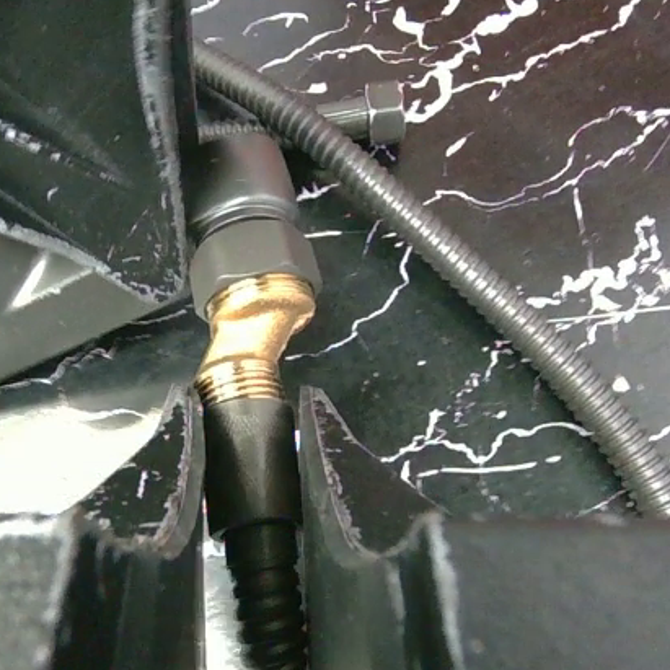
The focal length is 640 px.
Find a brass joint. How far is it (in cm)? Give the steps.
Location: (256, 315)
Edge pixels: (246, 396), (266, 274)
Size in the image = √((266 − 246)² + (396 − 274)²) = 124 px
Actual size ≈ 2.8 cm
Depth = focal length × actual size / size in the image = 640 × 2.8 / 124 = 14.5 cm
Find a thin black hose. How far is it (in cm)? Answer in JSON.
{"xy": [621, 440], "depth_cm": 18.8}
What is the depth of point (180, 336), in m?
0.223
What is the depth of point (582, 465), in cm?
19.7
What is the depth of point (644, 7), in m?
0.253
